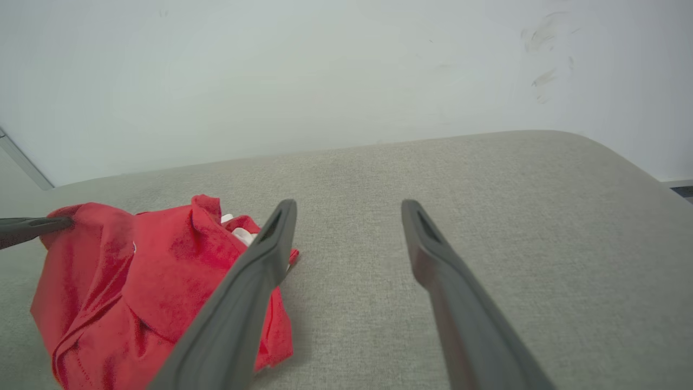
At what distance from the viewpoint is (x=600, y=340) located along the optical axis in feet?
0.544

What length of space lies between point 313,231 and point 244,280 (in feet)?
0.680

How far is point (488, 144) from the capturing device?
1.280ft

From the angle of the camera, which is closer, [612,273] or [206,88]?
[612,273]

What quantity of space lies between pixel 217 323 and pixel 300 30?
0.571 metres

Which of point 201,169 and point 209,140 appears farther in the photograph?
point 209,140

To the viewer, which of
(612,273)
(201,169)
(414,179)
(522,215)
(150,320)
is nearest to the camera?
(150,320)

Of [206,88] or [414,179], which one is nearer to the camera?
[414,179]

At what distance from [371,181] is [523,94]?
452 millimetres

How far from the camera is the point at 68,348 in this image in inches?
6.56

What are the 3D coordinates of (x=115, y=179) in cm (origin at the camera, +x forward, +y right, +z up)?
(49.6, -44.6, 2.4)

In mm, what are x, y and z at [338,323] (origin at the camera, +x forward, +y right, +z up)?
(200, -5, -100)

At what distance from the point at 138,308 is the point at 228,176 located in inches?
10.65

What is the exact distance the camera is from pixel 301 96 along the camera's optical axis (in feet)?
1.921

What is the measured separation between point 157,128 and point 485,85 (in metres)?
0.777

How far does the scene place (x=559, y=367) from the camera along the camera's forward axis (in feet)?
0.514

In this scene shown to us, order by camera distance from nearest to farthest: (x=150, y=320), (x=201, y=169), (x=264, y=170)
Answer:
1. (x=150, y=320)
2. (x=264, y=170)
3. (x=201, y=169)

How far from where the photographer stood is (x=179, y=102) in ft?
1.999

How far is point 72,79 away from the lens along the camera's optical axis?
23.25 inches

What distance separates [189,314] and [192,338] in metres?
0.141

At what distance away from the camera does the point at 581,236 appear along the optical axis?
232mm

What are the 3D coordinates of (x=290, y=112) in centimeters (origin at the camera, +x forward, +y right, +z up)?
(60.9, -12.6, 18.3)

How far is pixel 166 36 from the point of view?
1.733 ft
